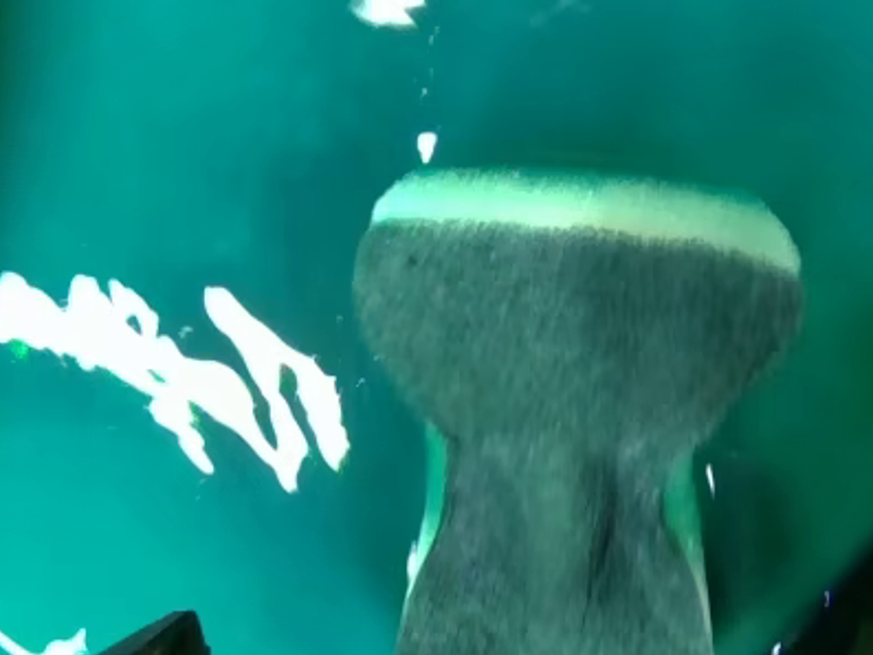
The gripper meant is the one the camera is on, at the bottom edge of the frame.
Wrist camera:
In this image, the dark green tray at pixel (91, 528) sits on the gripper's left.
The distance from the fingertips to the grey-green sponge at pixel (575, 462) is 2.6 cm.
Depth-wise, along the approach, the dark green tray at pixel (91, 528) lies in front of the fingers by 4.4 cm.
